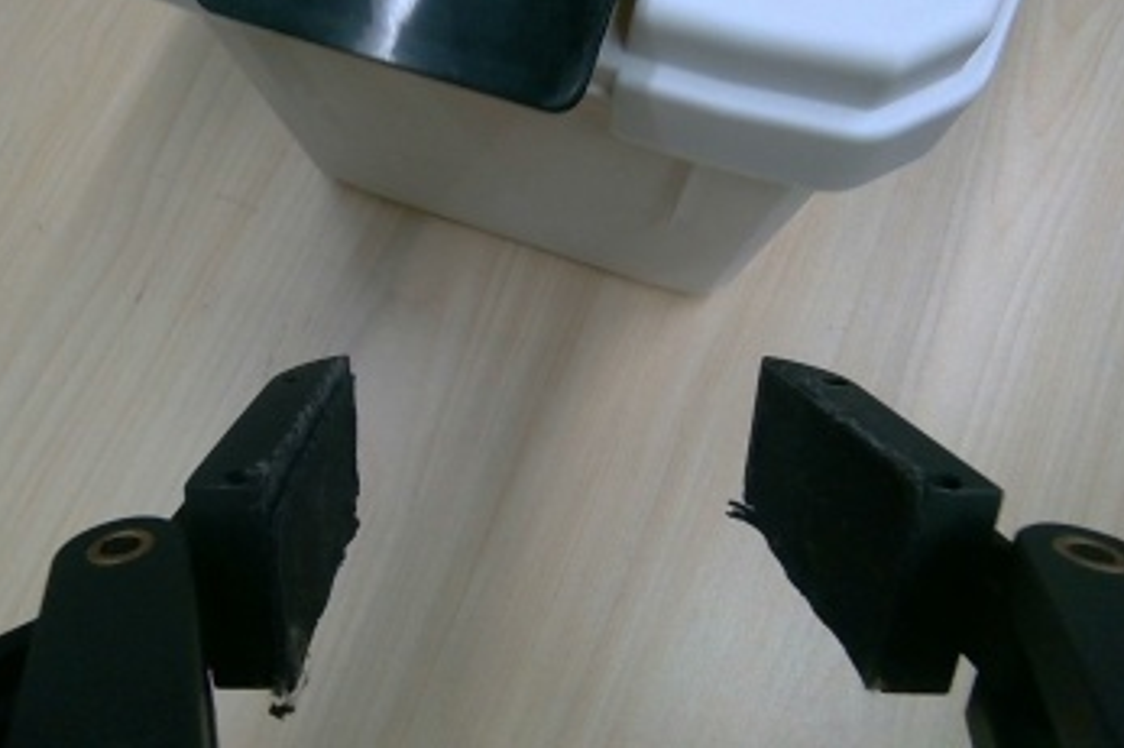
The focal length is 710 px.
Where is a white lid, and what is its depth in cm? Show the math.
Location: (798, 76)
Endpoints: (617, 79), (986, 79)
Apparent size = 986 - 617 = 369 px
Real size ≈ 5.8 cm
Depth = focal length * real size / apparent size = 710 * 5.8 / 369 = 11.2 cm
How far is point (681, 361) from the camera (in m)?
0.241
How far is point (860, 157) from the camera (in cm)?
11.5
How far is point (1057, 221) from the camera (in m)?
0.240
